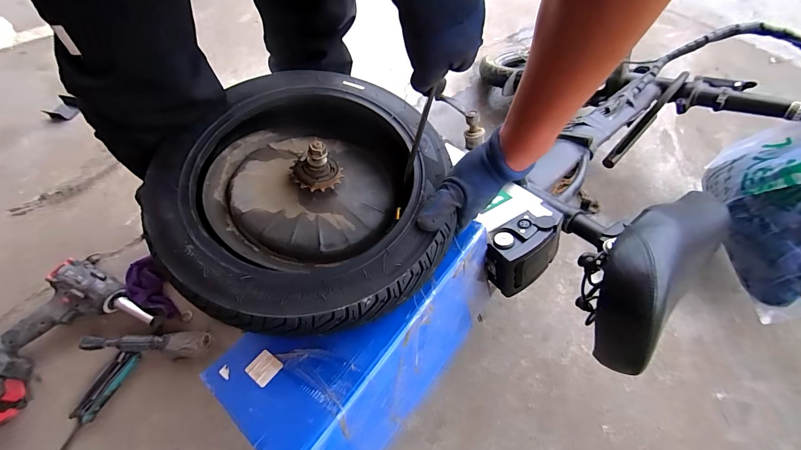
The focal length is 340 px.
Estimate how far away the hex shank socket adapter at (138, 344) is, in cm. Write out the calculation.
Opposite edges: (79, 348), (209, 342)
Real span ≈ 22.7 cm
Span in pixels = √((209 - 79)² + (348 - 342)²) = 130 px
Depth = focal length × real span / span in pixels = 340 × 22.7 / 130 = 59.4 cm
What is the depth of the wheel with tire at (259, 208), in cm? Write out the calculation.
Opposite edges: (142, 226), (456, 226)
Real span ≈ 37.4 cm
Span in pixels = 456 - 142 = 314 px
Depth = focal length × real span / span in pixels = 340 × 37.4 / 314 = 40.5 cm
